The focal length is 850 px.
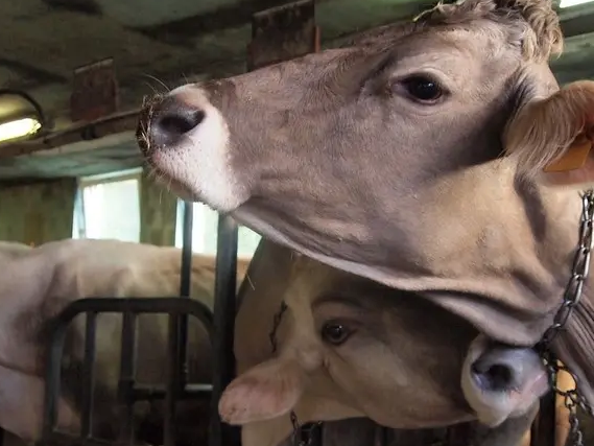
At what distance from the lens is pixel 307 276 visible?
268 centimetres

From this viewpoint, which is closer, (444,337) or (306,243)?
(306,243)

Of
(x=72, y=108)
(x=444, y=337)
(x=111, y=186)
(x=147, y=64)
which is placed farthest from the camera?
(x=111, y=186)

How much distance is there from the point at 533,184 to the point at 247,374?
115 cm

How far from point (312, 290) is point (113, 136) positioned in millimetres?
1414

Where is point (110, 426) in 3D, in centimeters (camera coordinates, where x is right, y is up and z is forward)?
(-85, -93, 395)

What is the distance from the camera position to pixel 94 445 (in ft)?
10.7

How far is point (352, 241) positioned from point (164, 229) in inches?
339

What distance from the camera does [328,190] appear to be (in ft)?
5.34

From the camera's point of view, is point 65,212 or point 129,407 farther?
point 65,212

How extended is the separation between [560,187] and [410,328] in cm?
84

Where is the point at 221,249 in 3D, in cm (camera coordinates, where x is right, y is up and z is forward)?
(-25, -9, 289)

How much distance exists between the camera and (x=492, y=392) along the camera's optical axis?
178 centimetres

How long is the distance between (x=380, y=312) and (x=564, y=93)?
1.02 m

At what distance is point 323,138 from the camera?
1.63 metres

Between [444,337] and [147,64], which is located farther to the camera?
[147,64]

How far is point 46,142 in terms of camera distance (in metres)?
3.81

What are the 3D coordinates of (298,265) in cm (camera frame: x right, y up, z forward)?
(0, -14, 281)

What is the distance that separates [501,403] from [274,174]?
2.27 feet

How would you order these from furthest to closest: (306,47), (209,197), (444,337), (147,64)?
(147,64) → (306,47) → (444,337) → (209,197)

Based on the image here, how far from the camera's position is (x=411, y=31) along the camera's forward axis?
1744 mm

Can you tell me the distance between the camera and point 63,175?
11448 mm

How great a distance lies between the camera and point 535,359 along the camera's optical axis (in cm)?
178
